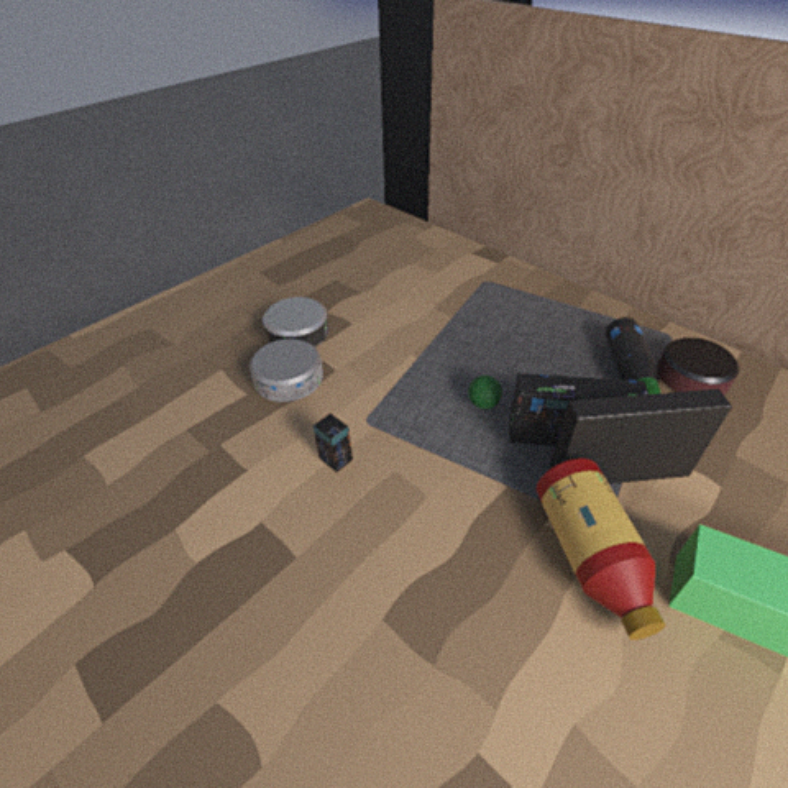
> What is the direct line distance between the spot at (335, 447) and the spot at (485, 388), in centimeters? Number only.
18
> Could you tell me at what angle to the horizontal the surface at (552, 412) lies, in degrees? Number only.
90
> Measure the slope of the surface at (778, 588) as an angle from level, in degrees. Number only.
0
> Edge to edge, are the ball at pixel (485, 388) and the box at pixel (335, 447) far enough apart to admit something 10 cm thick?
Yes.
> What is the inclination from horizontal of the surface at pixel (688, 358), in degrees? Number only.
0
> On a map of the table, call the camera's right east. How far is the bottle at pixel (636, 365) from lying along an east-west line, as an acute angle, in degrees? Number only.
87
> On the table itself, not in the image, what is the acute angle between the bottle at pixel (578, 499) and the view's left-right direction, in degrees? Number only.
79
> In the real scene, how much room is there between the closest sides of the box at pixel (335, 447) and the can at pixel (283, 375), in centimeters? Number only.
9
